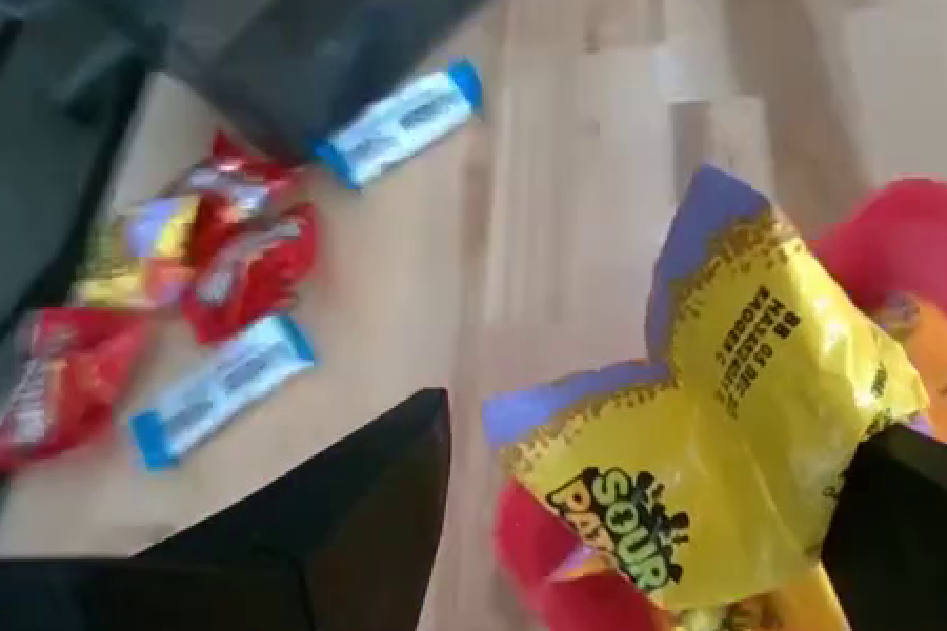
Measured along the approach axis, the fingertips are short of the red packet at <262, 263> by 20.6 centimeters.
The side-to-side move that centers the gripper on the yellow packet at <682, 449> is 0.6 centimeters right.
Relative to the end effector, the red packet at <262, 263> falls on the left.
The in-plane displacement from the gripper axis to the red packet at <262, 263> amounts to 15.1 centimeters left and 4.1 centimeters down.
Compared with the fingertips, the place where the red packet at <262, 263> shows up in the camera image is higher.
